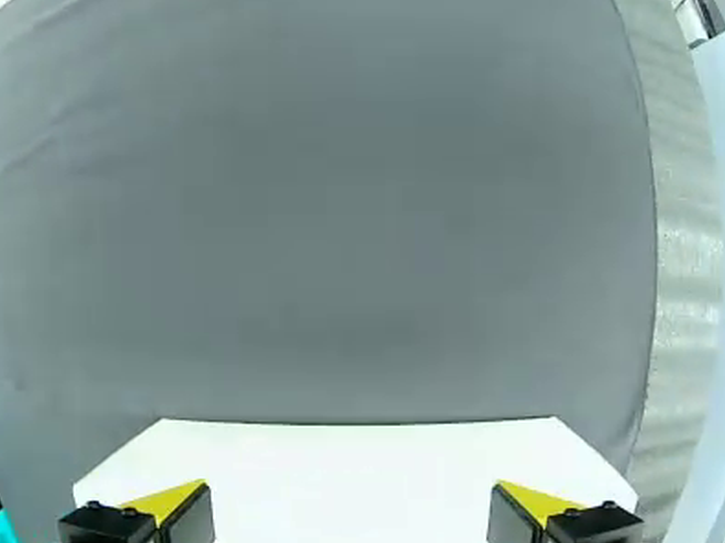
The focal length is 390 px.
How far does the point at column 272, row 466 lie from the point of view of this shot?
=> 0.230 m
What's the camera depth reading for the point at column 147, row 189?
=> 0.314 m
What distance is the point at column 147, row 195 from the camera at?
=> 0.314 m
Where along the depth axis is the point at column 549, row 158, counting from the camera?
=> 0.308 m
From this vantage point, how far off is the point at column 489, row 268?
=> 0.309 m
How far back from the lens is the point at column 476, row 276?
=> 0.309 m
Checking: how far is the point at column 402, row 279 from my camera right now?
=> 0.310 m
